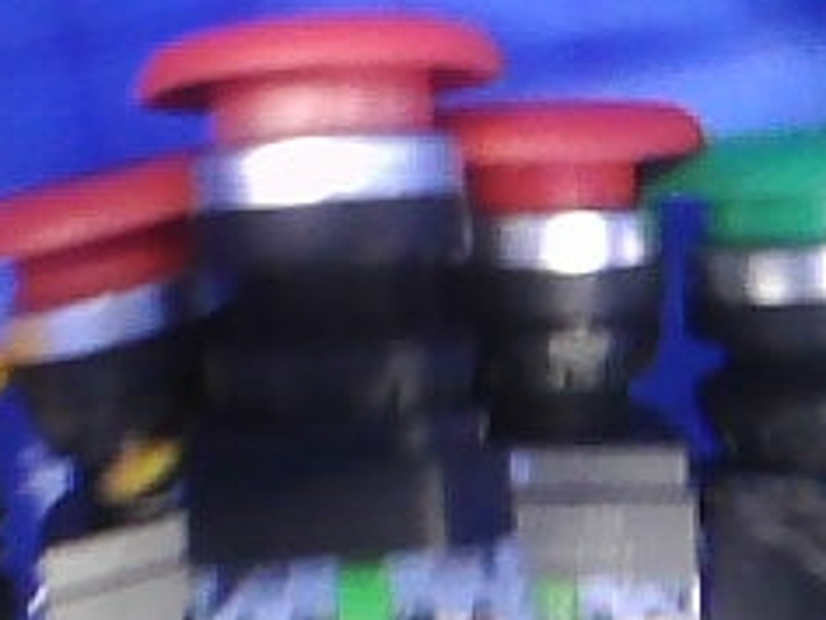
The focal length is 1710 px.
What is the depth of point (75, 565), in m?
0.191
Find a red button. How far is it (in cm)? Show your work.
Position in the image: (299, 75)
Opposite edges: (141, 91), (503, 62)
Size in pixels = sqrt((503 - 141)^2 + (91 - 62)^2) = 363 px
True size ≈ 3.6 cm
Depth = focal length * true size / size in pixels = 1710 * 3.6 / 363 = 17.0 cm
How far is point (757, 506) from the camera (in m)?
0.105
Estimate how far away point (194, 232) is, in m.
0.175
